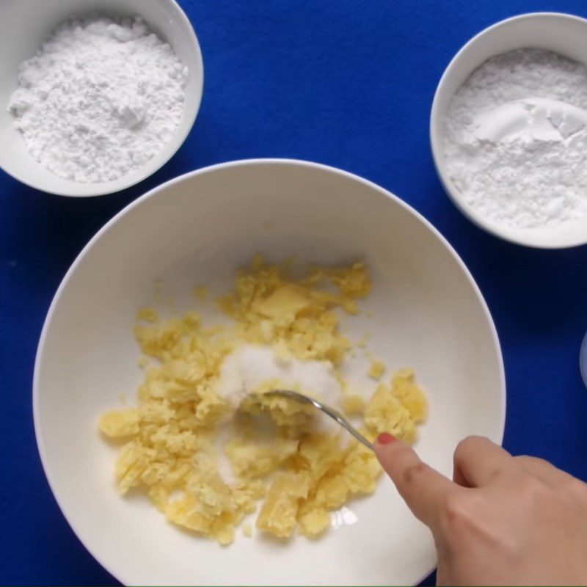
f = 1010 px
Any idea how wide the powdered sugar mound @ column 100, row 99 is? Reply in plain English.
The powdered sugar mound @ column 100, row 99: about 8.5 cm.

For the log: distance between the metal spoon @ column 326, row 412 and the powdered sugar mound @ column 100, row 99? Reply in plain English.
It's about 18.6 cm.

